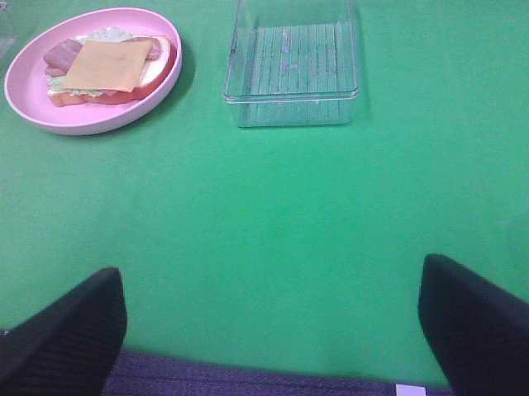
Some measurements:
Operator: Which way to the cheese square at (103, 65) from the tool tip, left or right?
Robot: Left.
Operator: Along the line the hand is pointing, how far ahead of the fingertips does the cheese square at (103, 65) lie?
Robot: 0.397 m.
